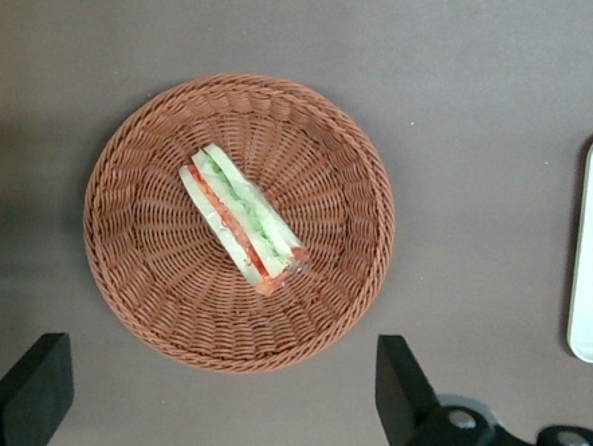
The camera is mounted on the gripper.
How much space is there between your fingertips and the round brown basket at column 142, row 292? In millimeters, please. No need to be exact.
Answer: 385
